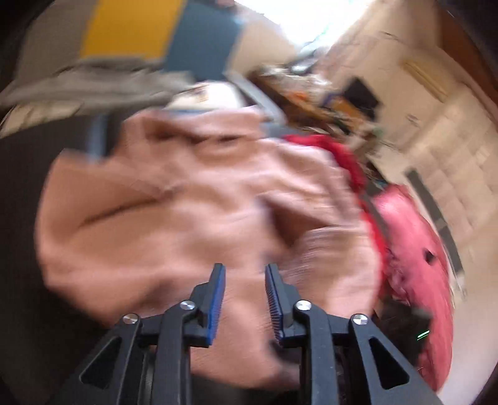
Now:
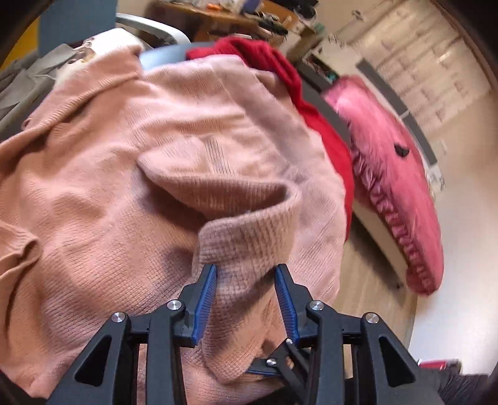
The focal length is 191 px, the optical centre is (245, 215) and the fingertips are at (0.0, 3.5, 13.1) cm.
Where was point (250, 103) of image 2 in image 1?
[330, 188]
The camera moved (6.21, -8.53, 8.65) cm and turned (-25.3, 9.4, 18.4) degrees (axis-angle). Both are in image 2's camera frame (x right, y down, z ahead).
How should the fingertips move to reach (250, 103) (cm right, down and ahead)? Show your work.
Match in image 1: (330, 188)
Lens distortion: too large to triangulate
Estimated depth ≈ 26.2 cm
Right of the camera ≈ 0.6 cm
Down from the camera ≈ -17.4 cm
Offset = (right, down, depth) - fingertips = (0.6, -17.4, 26.2) - (0.0, 3.5, 13.1) = (0.6, -20.9, 13.1) cm
Between the fingers? no
